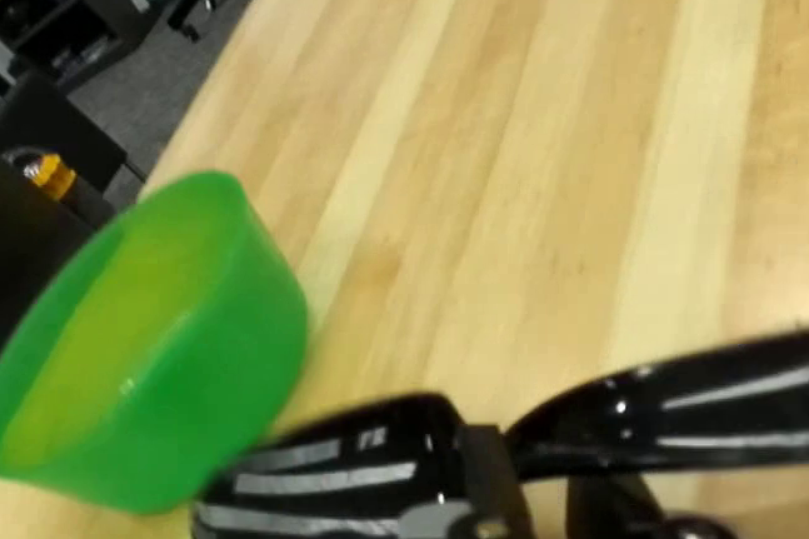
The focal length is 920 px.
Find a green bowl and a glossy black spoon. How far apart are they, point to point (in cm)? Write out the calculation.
Green bowl: at (228, 383), depth ≈ 26.3 cm
Glossy black spoon: at (315, 483), depth ≈ 18.2 cm
Difference across the image ≈ 3.7 cm
Depth difference = 26.3 − 18.2 = 8.1 cm
Distance = √(difference across the image² + depth difference²) = √(3.7² + 8.1²) = 8.9 cm
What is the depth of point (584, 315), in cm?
22.3
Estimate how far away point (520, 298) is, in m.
0.24
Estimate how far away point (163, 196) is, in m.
0.33
